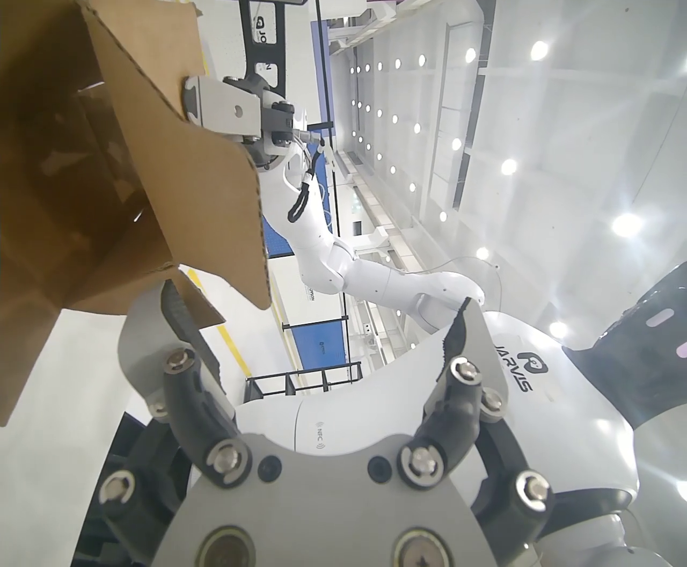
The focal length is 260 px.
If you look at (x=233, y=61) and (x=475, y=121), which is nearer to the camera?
(x=233, y=61)

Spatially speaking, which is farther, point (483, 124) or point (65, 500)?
point (483, 124)

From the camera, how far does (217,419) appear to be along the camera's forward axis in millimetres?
70

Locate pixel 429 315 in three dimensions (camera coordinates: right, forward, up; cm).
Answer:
(21.7, 55.0, -5.9)

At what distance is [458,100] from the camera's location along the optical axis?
14.567 ft

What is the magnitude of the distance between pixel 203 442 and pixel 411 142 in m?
7.010

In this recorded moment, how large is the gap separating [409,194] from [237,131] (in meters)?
6.889

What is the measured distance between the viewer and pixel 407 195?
6.492 meters

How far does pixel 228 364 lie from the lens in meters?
2.049

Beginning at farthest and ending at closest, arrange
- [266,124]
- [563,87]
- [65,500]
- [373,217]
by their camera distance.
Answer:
[373,217] > [563,87] > [65,500] > [266,124]

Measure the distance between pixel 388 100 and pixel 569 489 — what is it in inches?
309.32

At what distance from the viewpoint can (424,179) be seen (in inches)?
221.62

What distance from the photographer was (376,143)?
7.022m

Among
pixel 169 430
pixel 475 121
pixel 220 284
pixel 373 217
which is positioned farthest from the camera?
pixel 373 217

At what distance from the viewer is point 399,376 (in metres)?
0.395

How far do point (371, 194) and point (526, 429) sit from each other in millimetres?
7408

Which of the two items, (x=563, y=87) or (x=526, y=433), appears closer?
(x=526, y=433)

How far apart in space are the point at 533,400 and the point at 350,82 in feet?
27.745

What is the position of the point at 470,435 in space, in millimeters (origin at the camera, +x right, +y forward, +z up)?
(35, 61, -36)

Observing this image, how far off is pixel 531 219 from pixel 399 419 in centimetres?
465.3

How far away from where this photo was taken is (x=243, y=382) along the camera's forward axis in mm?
2271

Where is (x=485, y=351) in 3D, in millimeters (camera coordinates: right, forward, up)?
(58, 93, -23)

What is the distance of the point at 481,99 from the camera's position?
404.2 cm
